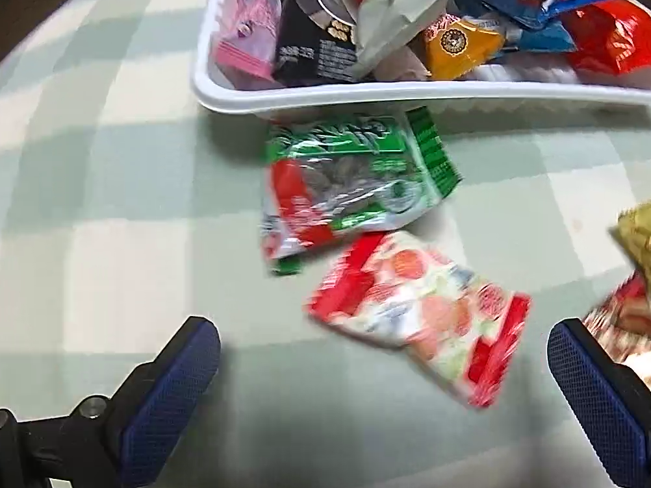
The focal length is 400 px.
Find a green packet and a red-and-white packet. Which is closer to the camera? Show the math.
Green packet: pixel (349, 181), depth ≈ 15.2 cm
Red-and-white packet: pixel (428, 311), depth ≈ 13.0 cm
Comparison: 13.0 < 15.2
Closer to the camera: red-and-white packet
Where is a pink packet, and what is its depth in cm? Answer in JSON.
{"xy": [249, 12], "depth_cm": 17.3}
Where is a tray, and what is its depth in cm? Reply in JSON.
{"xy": [433, 97], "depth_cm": 15.6}
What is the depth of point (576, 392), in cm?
9.1
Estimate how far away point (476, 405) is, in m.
0.120
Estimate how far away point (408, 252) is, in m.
0.139
